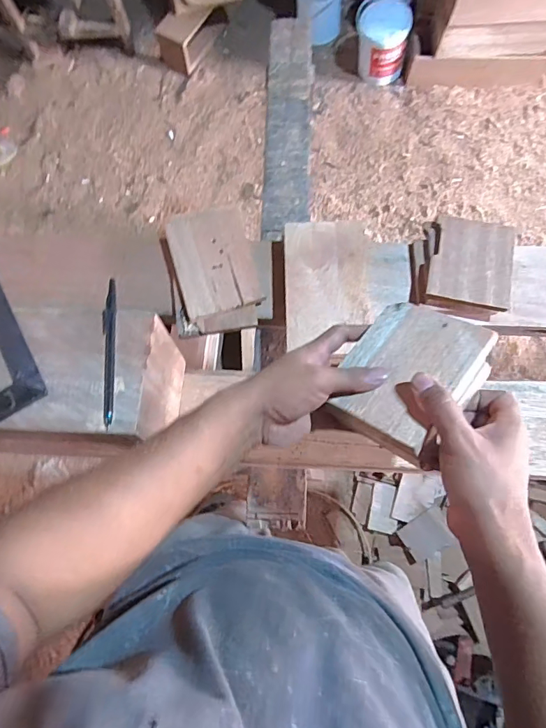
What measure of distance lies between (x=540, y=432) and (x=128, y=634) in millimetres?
504

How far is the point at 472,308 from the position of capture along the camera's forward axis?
594 mm

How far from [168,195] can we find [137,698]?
5.386 ft

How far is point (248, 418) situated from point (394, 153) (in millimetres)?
1533

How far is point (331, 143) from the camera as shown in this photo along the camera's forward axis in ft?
5.33

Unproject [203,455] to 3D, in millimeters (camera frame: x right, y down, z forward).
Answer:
(-59, 78, 374)

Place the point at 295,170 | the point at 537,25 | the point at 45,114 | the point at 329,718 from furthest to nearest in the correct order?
the point at 45,114 > the point at 537,25 > the point at 295,170 > the point at 329,718

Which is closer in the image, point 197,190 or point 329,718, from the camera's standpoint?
point 329,718

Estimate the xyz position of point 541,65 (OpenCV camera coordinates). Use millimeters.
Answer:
(952, -1059, 1567)

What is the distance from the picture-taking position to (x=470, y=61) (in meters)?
1.55

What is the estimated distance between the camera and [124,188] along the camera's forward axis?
5.329 ft

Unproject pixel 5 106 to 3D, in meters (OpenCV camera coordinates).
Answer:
(-1.010, -0.973, 1.670)

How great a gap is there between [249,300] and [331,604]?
15.58 inches

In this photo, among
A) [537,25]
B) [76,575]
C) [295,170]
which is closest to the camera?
[76,575]

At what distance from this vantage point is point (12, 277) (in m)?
0.60

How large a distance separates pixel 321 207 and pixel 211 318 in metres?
1.11

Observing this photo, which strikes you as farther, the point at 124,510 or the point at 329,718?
the point at 124,510

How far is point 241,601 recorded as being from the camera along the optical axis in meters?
0.31

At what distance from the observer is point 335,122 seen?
1638mm

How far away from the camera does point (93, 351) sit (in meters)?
0.44

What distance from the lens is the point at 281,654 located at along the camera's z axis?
0.27 meters

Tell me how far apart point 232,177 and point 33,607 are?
62.53 inches

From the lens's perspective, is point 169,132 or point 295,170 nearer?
point 295,170
